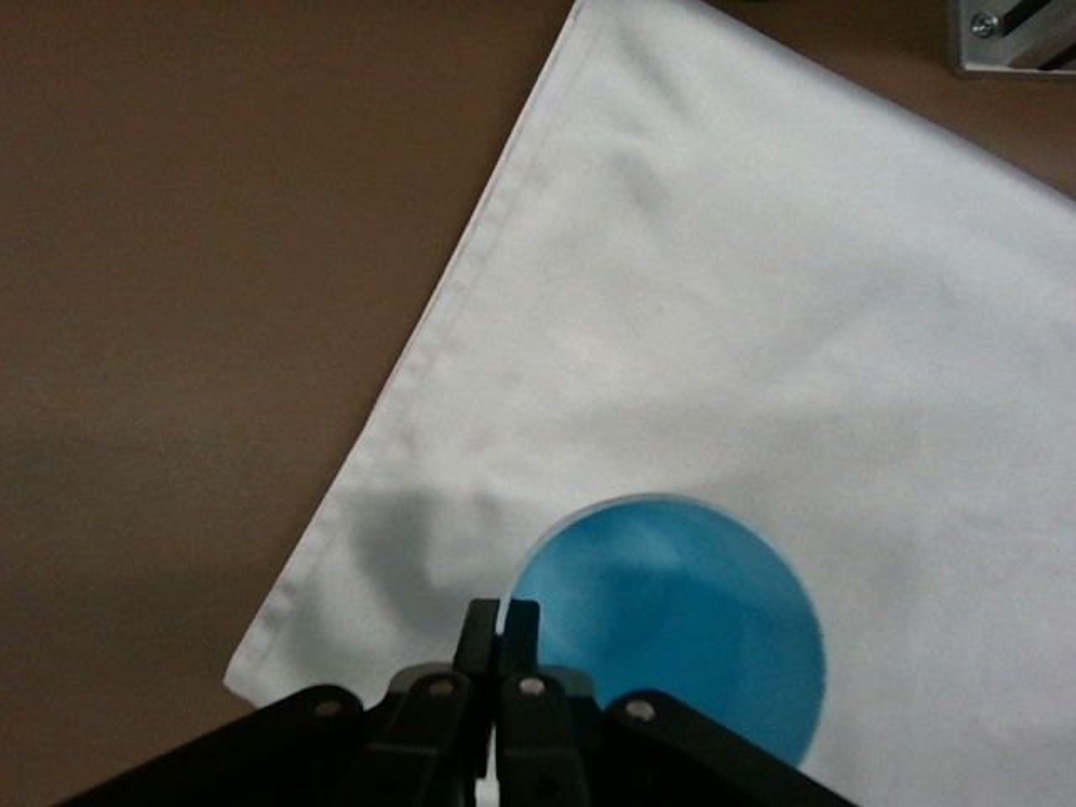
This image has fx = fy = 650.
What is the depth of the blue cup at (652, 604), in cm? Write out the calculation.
Actual span ≈ 9.3 cm
Edges: (527, 566), (824, 658)
Span in the image = √((824 − 527)² + (658 − 566)²) = 311 px
Depth = focal length × actual span / span in the image = 650 × 9.3 / 311 = 19.4 cm
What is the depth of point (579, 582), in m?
0.214
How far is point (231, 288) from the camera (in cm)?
26.9
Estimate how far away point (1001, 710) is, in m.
0.283
